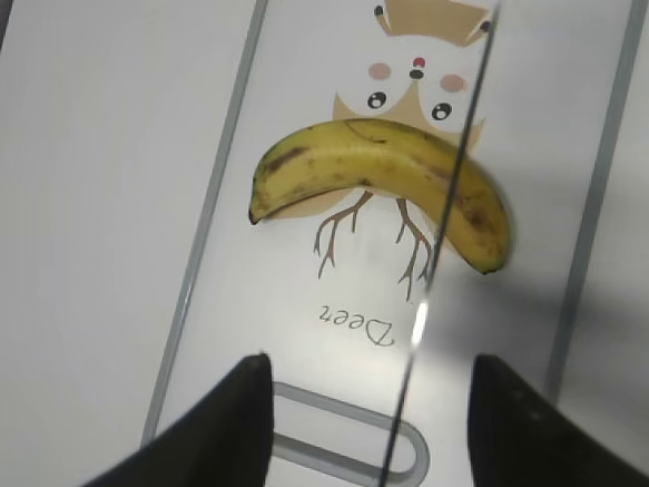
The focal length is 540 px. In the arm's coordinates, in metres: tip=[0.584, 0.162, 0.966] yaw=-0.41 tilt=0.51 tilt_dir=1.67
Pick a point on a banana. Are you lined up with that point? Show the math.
Banana: pixel (390, 156)
Spot straight below the gripper: (451, 339)
Error right in the picture ~ -0.026 m
Error up in the picture ~ 0.092 m
Picture right, in the arm's axes = (cos(yaw), sin(yaw)) = (cos(-0.41), sin(-0.41)) = (0.917, -0.399)
Picture up, in the arm's axes = (-sin(yaw), cos(yaw)) = (0.399, 0.917)
Move = error right * picture right + error up * picture up = -0.026 * (0.917, -0.399) + 0.092 * (0.399, 0.917) = (0.013, 0.095) m
Goal = tip + move = (0.584, 0.162) + (0.013, 0.095) = (0.597, 0.257) m
Length of the move = sqrt(0.013**2 + 0.095**2) = 0.096 m
Lined up (within 0.02 m)? 0.096 >= 0.02, so no
